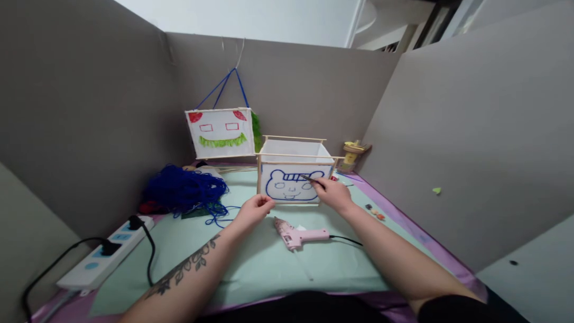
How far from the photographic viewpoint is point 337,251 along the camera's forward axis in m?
0.380

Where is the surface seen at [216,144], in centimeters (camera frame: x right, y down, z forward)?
(-22.6, -7.4, 52.0)

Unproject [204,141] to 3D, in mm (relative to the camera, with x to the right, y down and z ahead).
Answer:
(-263, -84, 509)

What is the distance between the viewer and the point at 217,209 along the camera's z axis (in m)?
0.446

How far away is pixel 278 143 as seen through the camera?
60.2cm

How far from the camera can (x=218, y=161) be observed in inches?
30.69

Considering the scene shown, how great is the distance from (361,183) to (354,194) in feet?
0.406

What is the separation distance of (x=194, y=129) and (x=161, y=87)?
0.250m

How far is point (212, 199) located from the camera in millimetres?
476

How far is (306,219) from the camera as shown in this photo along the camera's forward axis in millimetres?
472

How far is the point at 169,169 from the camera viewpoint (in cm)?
45.8

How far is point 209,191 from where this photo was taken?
0.505m

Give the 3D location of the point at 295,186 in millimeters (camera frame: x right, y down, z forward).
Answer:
(23, 97, 476)

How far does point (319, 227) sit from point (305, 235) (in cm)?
7.6

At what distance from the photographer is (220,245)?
28.5 centimetres

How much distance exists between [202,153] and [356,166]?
66.2cm
